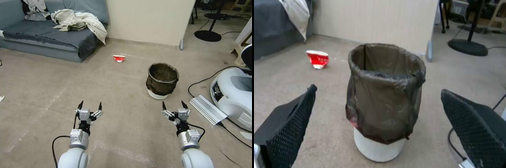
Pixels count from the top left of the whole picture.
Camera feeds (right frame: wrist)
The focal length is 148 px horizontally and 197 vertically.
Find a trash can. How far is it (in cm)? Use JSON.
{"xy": [385, 99], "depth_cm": 38.8}
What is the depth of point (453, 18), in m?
3.10
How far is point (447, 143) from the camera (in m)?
0.57
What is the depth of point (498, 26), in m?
2.88
